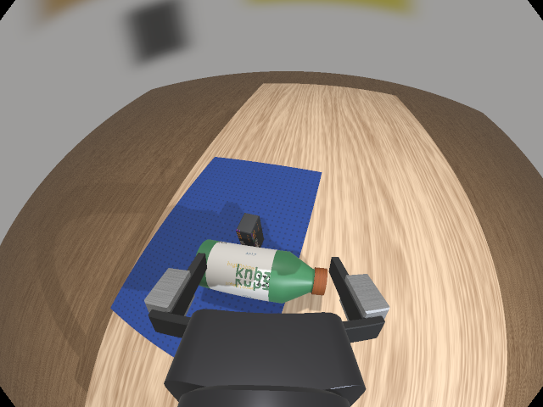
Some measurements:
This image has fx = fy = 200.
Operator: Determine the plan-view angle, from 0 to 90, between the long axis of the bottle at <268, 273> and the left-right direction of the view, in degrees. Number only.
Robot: 11
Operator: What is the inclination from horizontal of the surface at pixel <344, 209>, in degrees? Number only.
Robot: 0
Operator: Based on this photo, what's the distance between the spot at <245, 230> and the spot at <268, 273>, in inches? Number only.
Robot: 2.4
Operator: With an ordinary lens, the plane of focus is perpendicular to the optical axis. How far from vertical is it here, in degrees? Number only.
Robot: 48
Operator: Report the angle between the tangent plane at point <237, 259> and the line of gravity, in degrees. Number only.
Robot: 88
